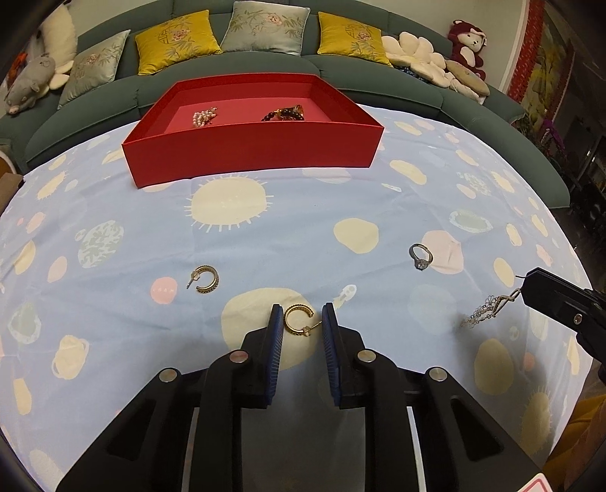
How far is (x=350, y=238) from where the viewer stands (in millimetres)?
166

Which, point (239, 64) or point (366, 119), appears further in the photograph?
point (239, 64)

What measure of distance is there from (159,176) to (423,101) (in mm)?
1187

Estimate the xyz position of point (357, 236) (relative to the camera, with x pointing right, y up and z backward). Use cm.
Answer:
(3.9, 1.3, -16.9)

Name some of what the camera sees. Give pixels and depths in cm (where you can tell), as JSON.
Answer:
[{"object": "gold hoop earring", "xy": [298, 318]}, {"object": "silvery chain earring", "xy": [487, 309]}, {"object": "cloth-covered desk", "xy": [303, 227], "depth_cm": 16.8}]

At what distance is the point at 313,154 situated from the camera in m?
0.202

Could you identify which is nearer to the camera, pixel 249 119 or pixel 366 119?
pixel 366 119

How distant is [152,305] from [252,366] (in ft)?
0.281

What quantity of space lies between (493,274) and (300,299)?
181 mm

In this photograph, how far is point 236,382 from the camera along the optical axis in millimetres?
68

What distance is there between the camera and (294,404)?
10.0 cm

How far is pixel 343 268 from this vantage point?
0.151 m

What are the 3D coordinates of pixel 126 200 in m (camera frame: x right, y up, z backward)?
(-0.164, 0.050, -0.166)

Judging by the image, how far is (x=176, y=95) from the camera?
0.272 meters

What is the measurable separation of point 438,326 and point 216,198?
19.0cm

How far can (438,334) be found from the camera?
0.129 metres

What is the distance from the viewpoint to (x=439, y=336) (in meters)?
0.129

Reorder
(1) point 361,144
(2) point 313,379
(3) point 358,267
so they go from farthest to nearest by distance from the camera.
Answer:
1. (1) point 361,144
2. (3) point 358,267
3. (2) point 313,379
